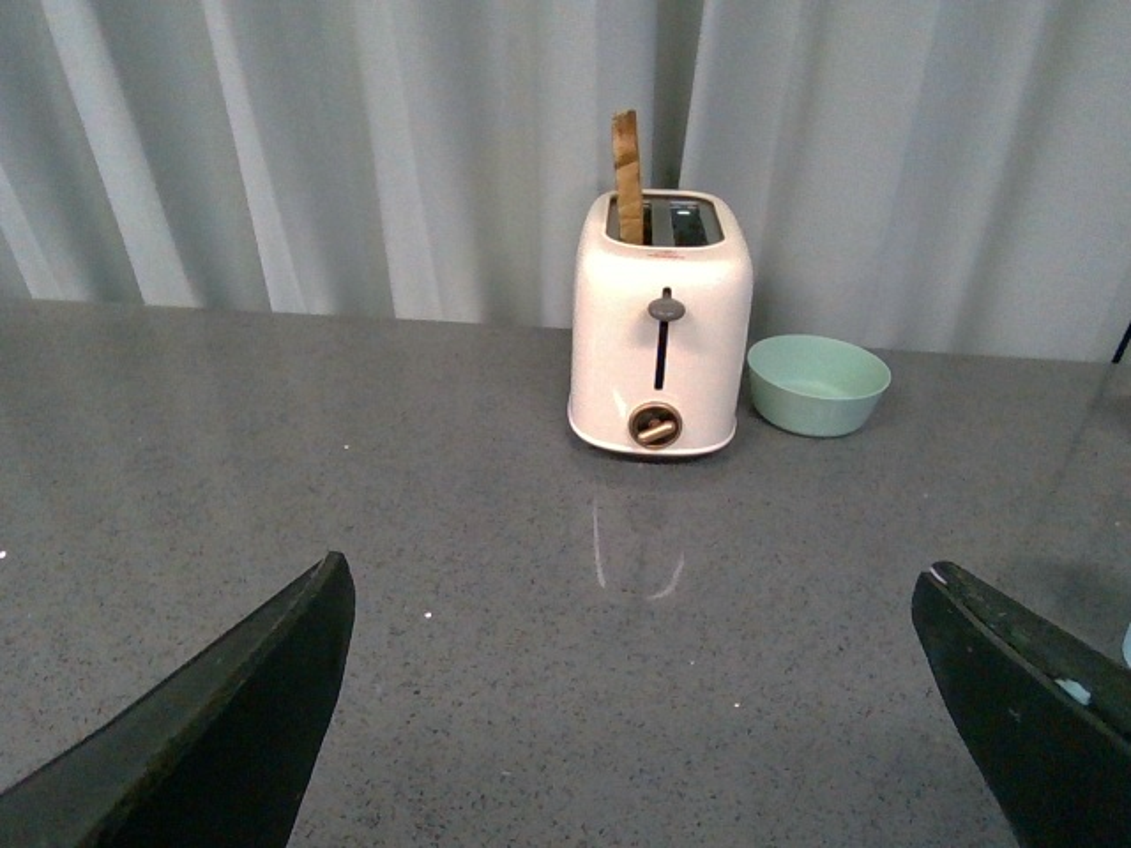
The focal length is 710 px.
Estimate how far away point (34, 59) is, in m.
0.708
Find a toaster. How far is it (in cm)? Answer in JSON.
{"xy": [661, 304], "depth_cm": 46.3}
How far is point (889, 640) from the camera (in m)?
0.408
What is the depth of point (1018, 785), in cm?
8.1
